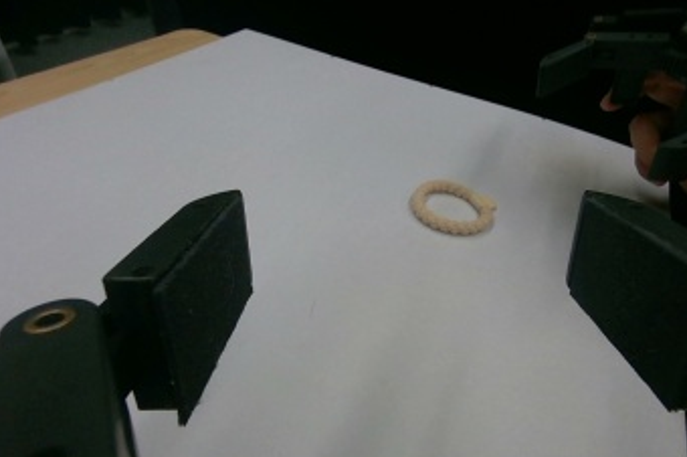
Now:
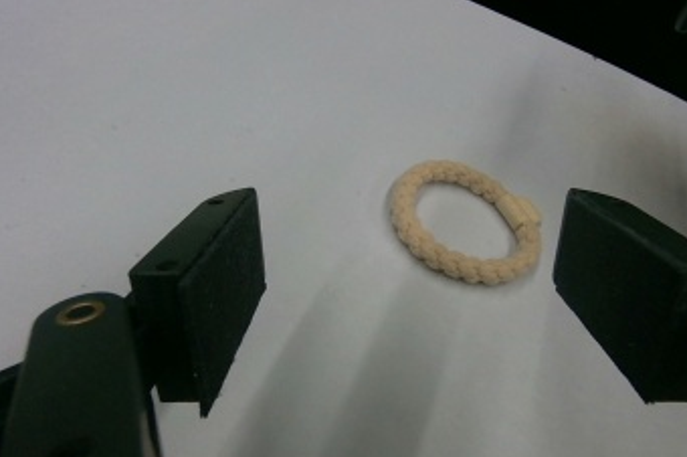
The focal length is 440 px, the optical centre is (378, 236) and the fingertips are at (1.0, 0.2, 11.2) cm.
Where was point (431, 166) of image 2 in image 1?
[431, 183]
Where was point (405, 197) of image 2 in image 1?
[419, 199]
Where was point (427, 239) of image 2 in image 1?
[430, 214]
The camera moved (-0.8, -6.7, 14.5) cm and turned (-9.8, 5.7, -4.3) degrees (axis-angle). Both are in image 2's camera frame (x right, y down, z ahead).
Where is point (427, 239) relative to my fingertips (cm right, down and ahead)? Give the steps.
In image 1: (430, 214)
Lens distortion: small
Corrected for the turn = (430, 214) rotated by (9.8, -5.7, 4.3) degrees = (391, 140)
Shift in y = 140 - 239 = -99 px
Pixels from centre = 140 - 236 = -96 px
Depth = (focal length × move down - pixels from centre × move ahead) / shift = (440 × (-6.7) - (-96) × 14.5) / (-99) = (-2948 - (-1392)) / (-99) = -1556 / (-99) = 15.7 cm
Right of the camera = (x - centre x) × depth / focal length = (427 - 378) × 15.7 / 440 = 1.7 cm
Down from the camera = (y - centre y) × depth / focal length = (239 - 236) × 15.7 / 440 = 0.1 cm
Offset = (right, down, depth) - fingertips = (1.7, 0.1, 15.7) - (1.0, 0.2, 11.2) = (0.7, -0.1, 4.5) cm
Between the fingers? no
